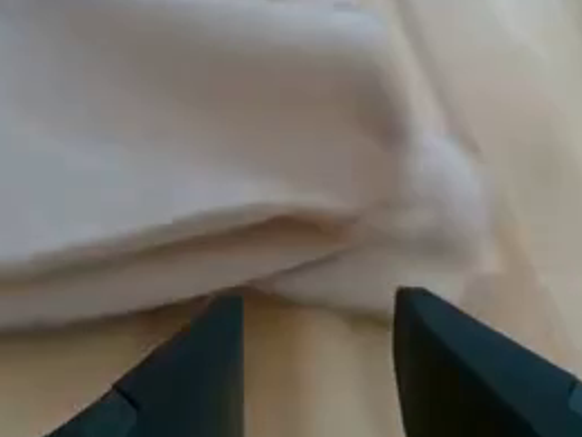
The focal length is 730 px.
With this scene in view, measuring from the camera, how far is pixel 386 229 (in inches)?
6.11

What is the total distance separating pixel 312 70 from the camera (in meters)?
0.153

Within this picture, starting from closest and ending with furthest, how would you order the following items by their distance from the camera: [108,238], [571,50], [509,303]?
1. [108,238]
2. [509,303]
3. [571,50]

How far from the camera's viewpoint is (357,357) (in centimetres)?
15.1

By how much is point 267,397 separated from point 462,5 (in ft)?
0.570

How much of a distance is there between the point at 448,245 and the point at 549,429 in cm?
9.7

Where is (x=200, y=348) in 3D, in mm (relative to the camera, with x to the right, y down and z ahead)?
(-11, 15, 84)

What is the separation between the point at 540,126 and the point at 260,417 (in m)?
0.132

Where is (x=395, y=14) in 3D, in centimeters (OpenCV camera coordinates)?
(3.5, -6.8, 24.5)

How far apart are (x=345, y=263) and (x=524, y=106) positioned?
0.337 ft

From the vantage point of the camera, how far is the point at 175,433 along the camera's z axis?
0.212 ft

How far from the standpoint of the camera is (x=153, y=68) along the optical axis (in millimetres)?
157

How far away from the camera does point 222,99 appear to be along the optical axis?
0.154 metres

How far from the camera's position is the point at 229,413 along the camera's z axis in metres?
0.093

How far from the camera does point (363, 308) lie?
0.513 feet

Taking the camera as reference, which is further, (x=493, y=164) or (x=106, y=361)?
(x=493, y=164)

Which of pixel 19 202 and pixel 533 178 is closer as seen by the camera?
pixel 19 202

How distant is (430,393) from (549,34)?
0.665 feet

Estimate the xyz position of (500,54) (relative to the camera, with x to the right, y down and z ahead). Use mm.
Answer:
(69, -54, 241)

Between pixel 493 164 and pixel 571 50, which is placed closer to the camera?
pixel 493 164

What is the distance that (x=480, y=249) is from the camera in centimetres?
17.5

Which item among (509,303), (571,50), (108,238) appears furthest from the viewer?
(571,50)
